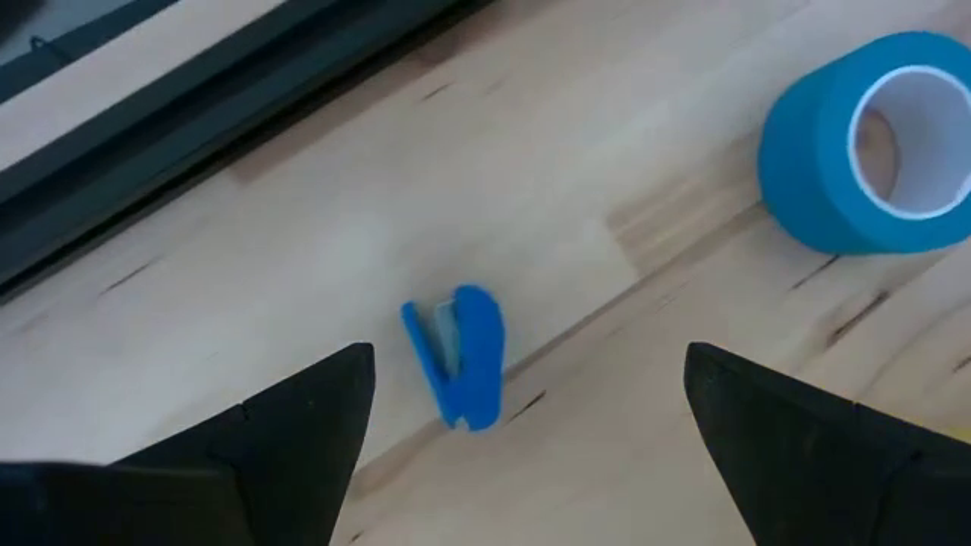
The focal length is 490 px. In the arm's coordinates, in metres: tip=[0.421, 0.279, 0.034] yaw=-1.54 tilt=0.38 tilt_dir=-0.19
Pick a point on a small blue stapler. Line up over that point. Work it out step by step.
Small blue stapler: pixel (463, 357)
Going straight down, the gripper lands at: (511, 343)
Gap right in the image ≈ -0.015 m
Gap up in the image ≈ -0.002 m
Image right, in the arm's axes = (cos(yaw), sin(yaw)) = (cos(-1.54), sin(-1.54)) = (0.031, -1.000)
Image up, in the arm's axes = (-sin(yaw), cos(yaw)) = (1.000, 0.031)
Move = gap right * image right + gap up * image up = -0.015 * (0.031, -1.000) + (-0.002) * (1.000, 0.031) = (-0.002, 0.015) m
Goal = tip + move = (0.421, 0.279) + (-0.002, 0.015) = (0.419, 0.294) m
Length of the move = sqrt((-0.002)^2 + 0.015^2) = 0.015 m
Lined up before moving (within 0.02 m)? 0.015 < 0.02, so yes
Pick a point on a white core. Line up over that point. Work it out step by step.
White core: pixel (879, 146)
Going straight down, the gripper lands at: (511, 343)
Gap right in the image ≈ 0.122 m
Gap up in the image ≈ 0.063 m
Image right, in the arm's axes = (cos(yaw), sin(yaw)) = (cos(-1.54), sin(-1.54)) = (0.031, -1.000)
Image up, in the arm's axes = (-sin(yaw), cos(yaw)) = (1.000, 0.031)
Move = gap right * image right + gap up * image up = 0.122 * (0.031, -1.000) + 0.063 * (1.000, 0.031) = (0.067, -0.120) m
Goal = tip + move = (0.421, 0.279) + (0.067, -0.120) = (0.488, 0.159) m
Length of the move = sqrt(0.067^2 + (-0.120)^2) = 0.137 m
Lined up before moving (within 0.02 m)? 0.137 >= 0.02, so no
